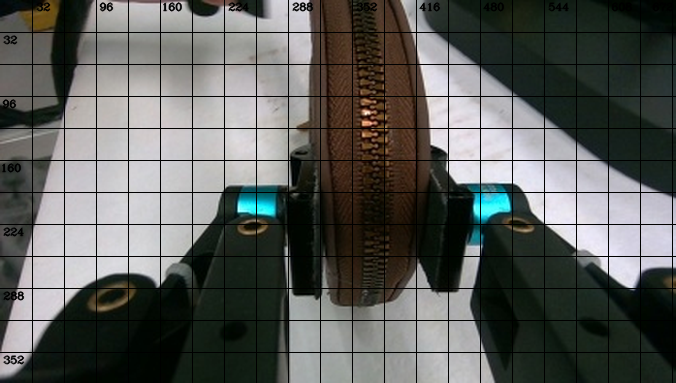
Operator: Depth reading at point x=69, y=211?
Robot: 18.6 cm.
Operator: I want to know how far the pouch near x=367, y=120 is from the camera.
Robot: 8.6 cm.
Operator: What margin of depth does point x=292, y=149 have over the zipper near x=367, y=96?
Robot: 11.5 cm.
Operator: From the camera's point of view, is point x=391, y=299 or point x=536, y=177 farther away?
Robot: Point x=536, y=177.
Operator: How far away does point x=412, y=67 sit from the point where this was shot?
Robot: 9.2 cm.
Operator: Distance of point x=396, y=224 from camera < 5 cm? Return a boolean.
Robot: False
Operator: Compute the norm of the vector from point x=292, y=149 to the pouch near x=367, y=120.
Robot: 12.1 cm.
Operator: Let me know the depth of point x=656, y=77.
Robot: 21.3 cm.
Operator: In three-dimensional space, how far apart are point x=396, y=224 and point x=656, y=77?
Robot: 23.3 cm.
